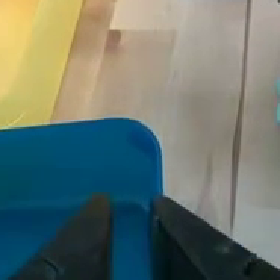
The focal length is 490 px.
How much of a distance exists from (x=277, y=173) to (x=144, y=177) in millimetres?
68

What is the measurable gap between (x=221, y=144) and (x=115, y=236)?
73 millimetres

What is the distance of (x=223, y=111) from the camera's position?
272 mm

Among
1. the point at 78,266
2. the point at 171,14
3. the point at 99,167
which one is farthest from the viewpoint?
the point at 171,14

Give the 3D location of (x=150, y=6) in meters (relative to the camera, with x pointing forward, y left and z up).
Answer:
(0.314, -0.006, 0.085)

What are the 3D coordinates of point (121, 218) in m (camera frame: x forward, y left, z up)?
(0.250, 0.010, -0.040)

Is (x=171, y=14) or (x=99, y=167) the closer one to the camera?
(x=99, y=167)

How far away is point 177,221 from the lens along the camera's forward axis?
0.092m

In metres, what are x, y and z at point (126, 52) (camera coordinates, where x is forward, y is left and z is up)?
(0.300, 0.009, 0.054)

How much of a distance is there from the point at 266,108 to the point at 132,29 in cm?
9.6

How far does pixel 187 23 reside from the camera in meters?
0.304

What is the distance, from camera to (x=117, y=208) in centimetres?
25.4

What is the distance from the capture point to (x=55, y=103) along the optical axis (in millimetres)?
288

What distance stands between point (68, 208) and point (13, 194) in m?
0.030

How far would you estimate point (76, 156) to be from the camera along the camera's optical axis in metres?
0.228

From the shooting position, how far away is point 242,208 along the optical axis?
246 mm

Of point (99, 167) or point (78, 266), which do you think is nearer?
point (78, 266)

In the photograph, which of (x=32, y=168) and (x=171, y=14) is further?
(x=171, y=14)

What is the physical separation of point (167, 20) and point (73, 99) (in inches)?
3.04

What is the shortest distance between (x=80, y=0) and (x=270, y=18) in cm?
11.9

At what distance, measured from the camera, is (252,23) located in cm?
29.7

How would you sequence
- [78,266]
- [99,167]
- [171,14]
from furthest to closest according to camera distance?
[171,14]
[99,167]
[78,266]

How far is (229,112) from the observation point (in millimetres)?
271
